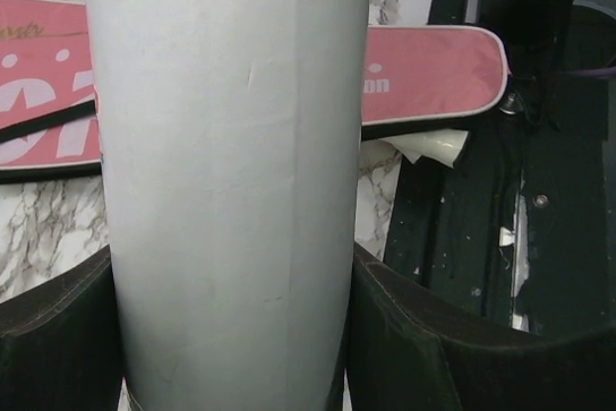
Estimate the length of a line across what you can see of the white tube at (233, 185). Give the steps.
Actual size ≈ 5.5 cm
Edges: (104, 185), (356, 185)
Apparent size = 356 − 104 = 252 px
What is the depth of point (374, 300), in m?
0.097
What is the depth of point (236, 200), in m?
0.083
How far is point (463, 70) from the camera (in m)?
0.345
